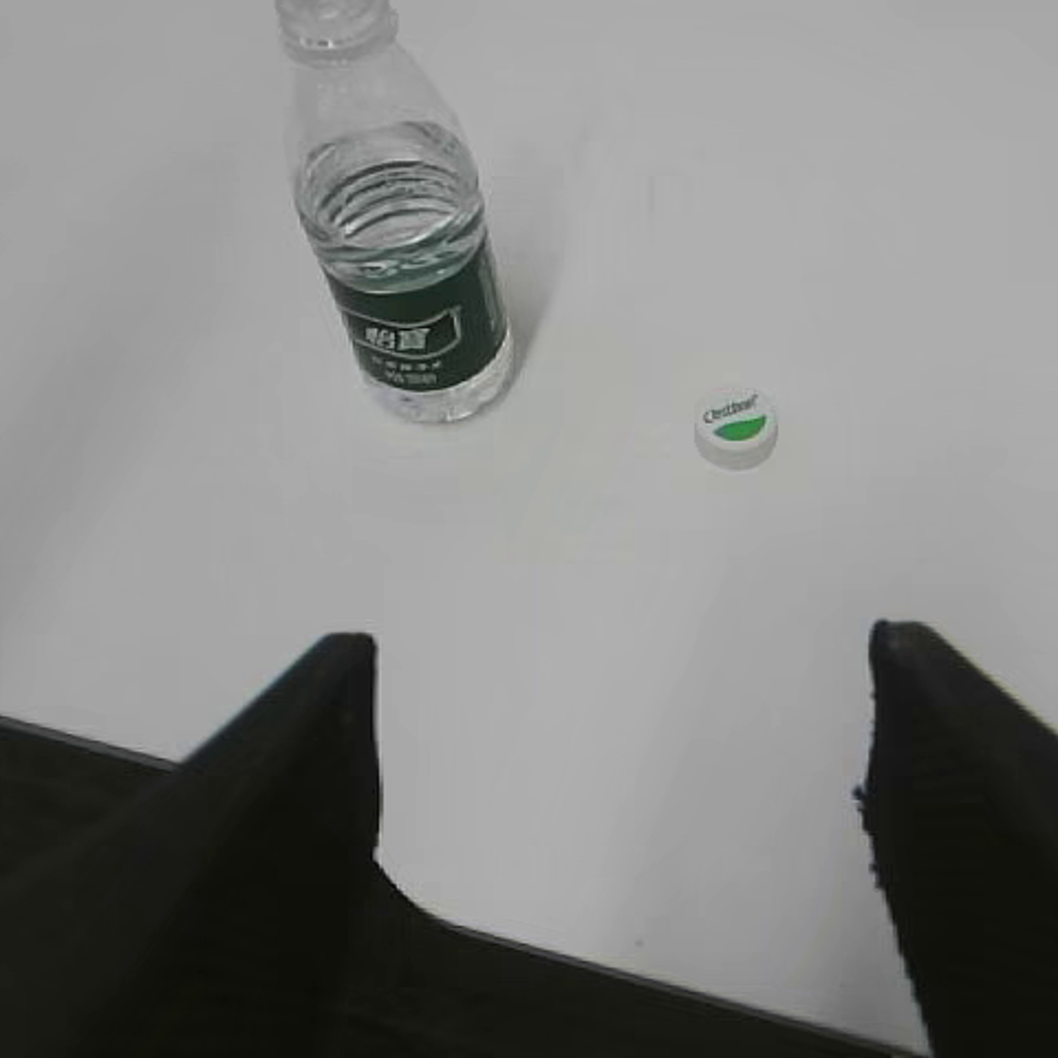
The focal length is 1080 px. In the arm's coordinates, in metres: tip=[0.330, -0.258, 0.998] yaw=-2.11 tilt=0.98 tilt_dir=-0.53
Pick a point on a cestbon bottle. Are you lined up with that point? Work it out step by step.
Cestbon bottle: pixel (391, 232)
Spot straight below the gripper: (626, 993)
Gap right in the picture ≈ -0.072 m
Gap up in the picture ≈ 0.205 m
Picture right, in the arm's axes = (cos(yaw), sin(yaw)) = (cos(-2.11), sin(-2.11)) = (-0.513, -0.858)
Picture up, in the arm's axes = (-sin(yaw), cos(yaw)) = (0.858, -0.513)
Move = gap right × picture right + gap up × picture up = -0.072 × (-0.513, -0.858) + 0.205 × (0.858, -0.513) = (0.213, -0.043) m
New position = tip + move = (0.330, -0.258) + (0.213, -0.043) = (0.543, -0.301) m
Length of the move = √(0.213² + (-0.043)²) = 0.217 m
Lined up (within 0.02 m)? 0.217 ≥ 0.02, so no
